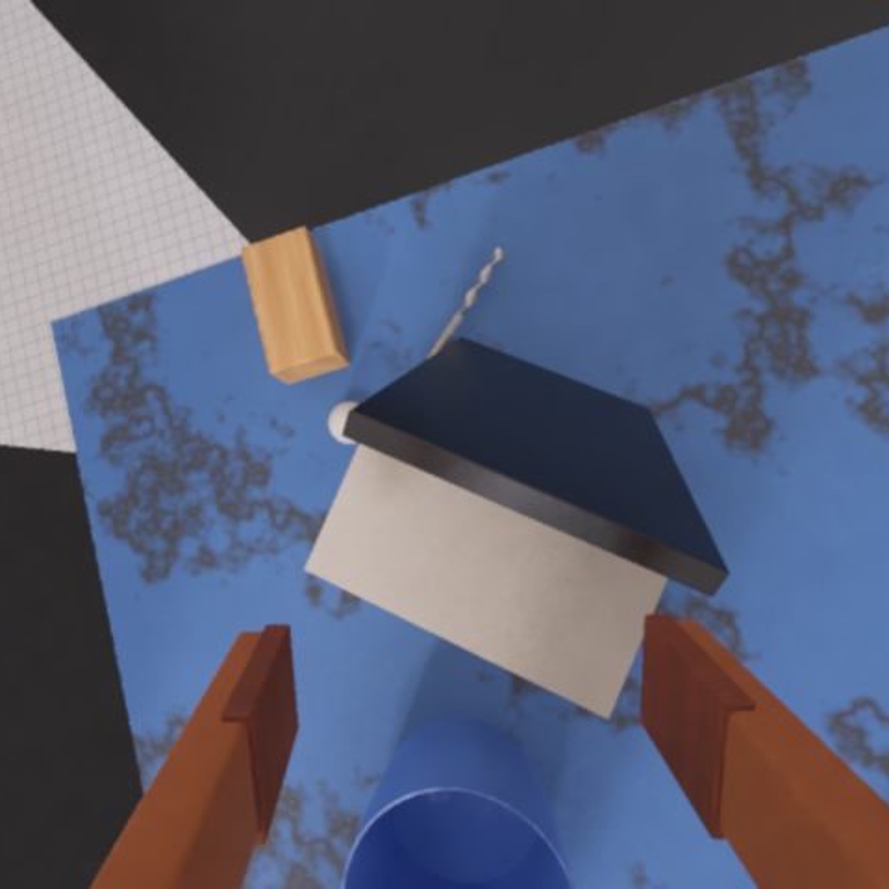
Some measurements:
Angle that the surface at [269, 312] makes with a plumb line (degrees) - 90°
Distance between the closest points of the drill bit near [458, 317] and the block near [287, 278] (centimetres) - 4.3 centimeters
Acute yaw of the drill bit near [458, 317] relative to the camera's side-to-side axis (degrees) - 57°
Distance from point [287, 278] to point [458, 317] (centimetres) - 9.9 centimeters
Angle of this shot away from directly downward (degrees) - 6°
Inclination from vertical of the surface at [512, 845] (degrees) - 90°
